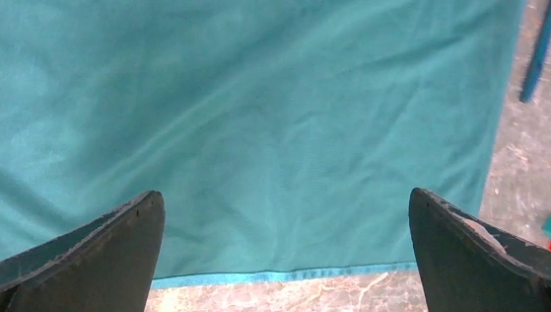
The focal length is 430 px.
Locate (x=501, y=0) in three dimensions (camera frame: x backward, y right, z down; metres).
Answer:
(-0.399, 0.219, -0.151)

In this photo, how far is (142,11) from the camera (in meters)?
0.263

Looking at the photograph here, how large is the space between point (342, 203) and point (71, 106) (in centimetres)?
21.8

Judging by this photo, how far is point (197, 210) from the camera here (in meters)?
0.304

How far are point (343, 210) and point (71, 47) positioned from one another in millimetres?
237

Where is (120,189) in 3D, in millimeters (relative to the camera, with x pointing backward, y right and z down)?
(-279, -100, 21)

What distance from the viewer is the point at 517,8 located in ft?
1.351

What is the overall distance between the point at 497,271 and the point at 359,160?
27.7 cm

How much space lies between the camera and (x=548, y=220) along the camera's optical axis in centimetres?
50.5

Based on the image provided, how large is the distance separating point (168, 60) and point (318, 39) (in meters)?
0.115

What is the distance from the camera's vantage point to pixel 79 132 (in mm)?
261

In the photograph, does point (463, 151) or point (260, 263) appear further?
point (463, 151)

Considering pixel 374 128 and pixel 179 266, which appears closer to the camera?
pixel 179 266

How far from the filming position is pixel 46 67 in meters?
0.246

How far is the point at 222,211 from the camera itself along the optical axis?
313 mm

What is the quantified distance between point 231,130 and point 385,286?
22.0cm

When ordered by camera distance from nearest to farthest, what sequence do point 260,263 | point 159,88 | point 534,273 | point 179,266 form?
point 534,273, point 159,88, point 179,266, point 260,263

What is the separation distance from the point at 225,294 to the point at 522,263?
274 mm

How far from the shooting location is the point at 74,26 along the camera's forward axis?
0.248 metres

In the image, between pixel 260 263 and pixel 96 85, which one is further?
pixel 260 263

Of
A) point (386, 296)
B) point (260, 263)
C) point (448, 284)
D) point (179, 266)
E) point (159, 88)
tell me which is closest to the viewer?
point (448, 284)

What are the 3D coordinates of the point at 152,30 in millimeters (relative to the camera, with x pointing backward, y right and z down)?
(-267, -77, -79)

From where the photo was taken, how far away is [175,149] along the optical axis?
0.948 feet
